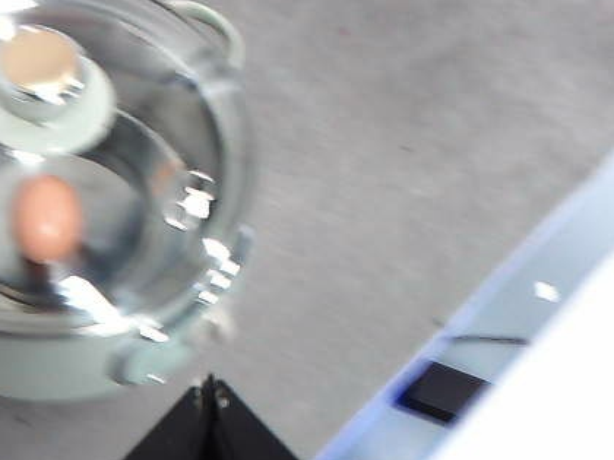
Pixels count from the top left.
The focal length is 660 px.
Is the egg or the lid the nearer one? lid
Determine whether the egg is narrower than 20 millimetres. No.
